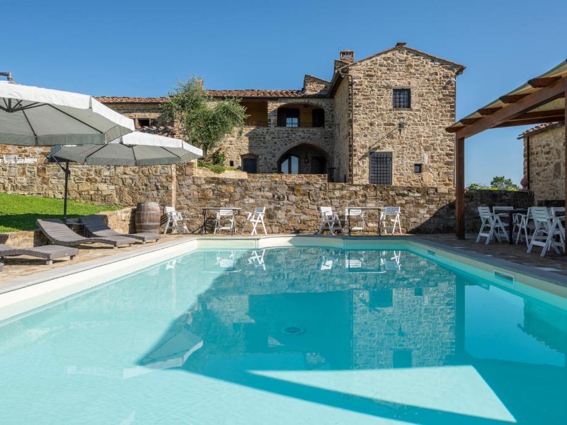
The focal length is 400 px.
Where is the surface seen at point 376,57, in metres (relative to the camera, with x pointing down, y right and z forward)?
(-6.50, 3.89, 16.69)

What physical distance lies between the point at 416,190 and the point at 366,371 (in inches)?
382

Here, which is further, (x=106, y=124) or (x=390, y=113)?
(x=390, y=113)

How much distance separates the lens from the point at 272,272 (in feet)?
20.7

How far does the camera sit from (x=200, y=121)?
715 inches

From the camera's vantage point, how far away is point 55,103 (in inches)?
168

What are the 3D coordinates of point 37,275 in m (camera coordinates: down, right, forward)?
(0.70, -2.71, 4.46)

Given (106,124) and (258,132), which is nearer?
(106,124)

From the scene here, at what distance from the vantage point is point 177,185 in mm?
11576

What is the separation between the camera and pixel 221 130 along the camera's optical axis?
18.5m

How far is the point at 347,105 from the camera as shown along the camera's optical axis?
678 inches

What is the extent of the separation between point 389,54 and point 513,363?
53.4ft

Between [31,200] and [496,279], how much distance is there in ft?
34.7

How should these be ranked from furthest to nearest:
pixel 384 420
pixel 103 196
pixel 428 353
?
pixel 103 196, pixel 428 353, pixel 384 420

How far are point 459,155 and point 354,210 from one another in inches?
130

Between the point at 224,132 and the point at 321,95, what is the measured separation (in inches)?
221

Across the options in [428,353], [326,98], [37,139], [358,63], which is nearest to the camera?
[428,353]

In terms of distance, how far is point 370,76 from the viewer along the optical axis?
54.9 ft

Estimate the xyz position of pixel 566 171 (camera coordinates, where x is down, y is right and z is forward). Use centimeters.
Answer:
(-58, 402, 559)

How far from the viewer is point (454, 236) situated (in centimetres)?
1052

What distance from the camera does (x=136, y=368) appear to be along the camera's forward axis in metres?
2.69

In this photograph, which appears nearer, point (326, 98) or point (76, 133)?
point (76, 133)

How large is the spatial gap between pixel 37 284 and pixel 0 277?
2.04 ft
